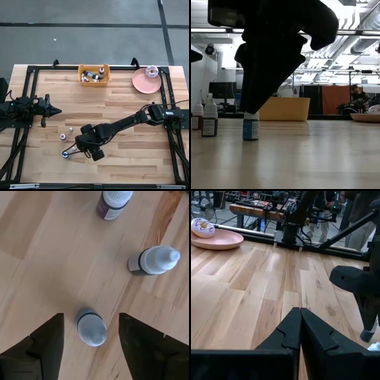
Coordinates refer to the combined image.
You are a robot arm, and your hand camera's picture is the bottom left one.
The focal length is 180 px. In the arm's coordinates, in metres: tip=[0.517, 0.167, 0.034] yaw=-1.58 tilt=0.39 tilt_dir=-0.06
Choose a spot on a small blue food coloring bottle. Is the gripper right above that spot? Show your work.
Small blue food coloring bottle: pixel (91, 326)
Where the gripper would land: (93, 319)
Offset right in the picture ≈ -0.002 m
Offset up in the picture ≈ -0.003 m
Picture right, in the arm's axes = (cos(yaw), sin(yaw)) = (cos(-1.58), sin(-1.58)) = (-0.009, -1.000)
Picture up, in the arm's axes = (-sin(yaw), cos(yaw)) = (1.000, -0.009)
Move = offset right · picture right + offset up · picture up = -0.002 · (-0.009, -1.000) + (-0.003) · (1.000, -0.009) = (-0.003, 0.002) m
Goal = tip + move = (0.517, 0.167) + (-0.003, 0.002) = (0.514, 0.169) m
Length of the move = √((-0.003)² + 0.002²) = 0.004 m
Lined up (within 0.02 m)? 0.004 < 0.02, so yes
